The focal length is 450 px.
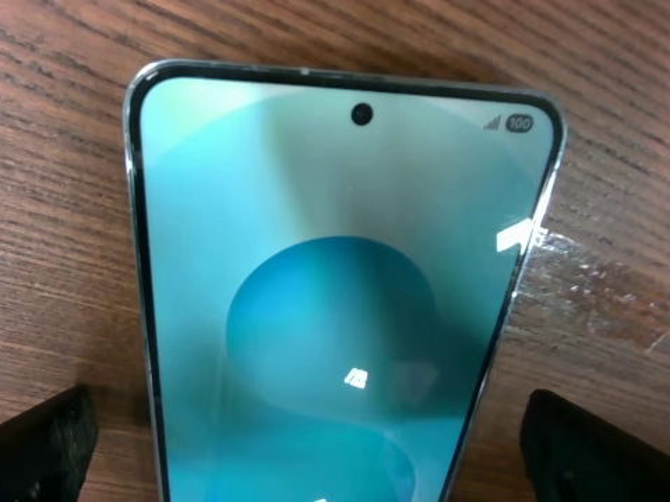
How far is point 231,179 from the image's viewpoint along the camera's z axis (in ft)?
0.230

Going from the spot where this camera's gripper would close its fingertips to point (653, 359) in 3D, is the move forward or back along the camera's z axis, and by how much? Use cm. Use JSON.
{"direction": "forward", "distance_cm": 2.5}

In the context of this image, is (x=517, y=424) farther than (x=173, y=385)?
Yes

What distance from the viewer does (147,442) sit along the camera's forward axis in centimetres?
10.1

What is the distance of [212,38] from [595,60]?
6.6 centimetres

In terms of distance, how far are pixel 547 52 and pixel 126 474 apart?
0.126 meters

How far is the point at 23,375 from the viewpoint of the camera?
88 mm

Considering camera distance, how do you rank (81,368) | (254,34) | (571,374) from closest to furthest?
(254,34)
(81,368)
(571,374)

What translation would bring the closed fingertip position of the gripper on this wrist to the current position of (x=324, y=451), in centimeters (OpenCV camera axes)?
(0.3, 1.0, 0.4)

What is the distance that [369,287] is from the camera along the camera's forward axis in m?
0.083

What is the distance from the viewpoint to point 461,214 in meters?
0.079

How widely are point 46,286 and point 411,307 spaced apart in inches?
2.68

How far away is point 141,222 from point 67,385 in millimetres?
45

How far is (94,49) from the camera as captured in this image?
2.62 inches

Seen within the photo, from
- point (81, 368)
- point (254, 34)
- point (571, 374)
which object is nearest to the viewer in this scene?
point (254, 34)

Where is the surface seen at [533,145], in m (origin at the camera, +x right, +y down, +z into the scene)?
(0.033, -0.017, 0.076)

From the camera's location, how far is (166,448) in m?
0.093

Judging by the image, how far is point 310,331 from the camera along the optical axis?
84mm

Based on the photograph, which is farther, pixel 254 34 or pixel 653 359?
pixel 653 359

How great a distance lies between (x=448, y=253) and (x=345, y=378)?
32 mm

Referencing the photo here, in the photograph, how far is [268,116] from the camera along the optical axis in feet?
0.220

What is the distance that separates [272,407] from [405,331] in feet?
0.101

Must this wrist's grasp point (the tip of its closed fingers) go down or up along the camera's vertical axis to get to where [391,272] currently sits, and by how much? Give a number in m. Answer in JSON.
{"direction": "up", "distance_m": 0.030}

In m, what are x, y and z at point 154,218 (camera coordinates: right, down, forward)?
(-0.029, -0.005, 0.071)

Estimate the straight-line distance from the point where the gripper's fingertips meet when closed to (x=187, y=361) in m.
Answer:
0.028

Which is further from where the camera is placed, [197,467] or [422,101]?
[197,467]

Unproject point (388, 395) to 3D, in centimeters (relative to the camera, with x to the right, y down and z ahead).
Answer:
(1.1, 3.0, 9.5)
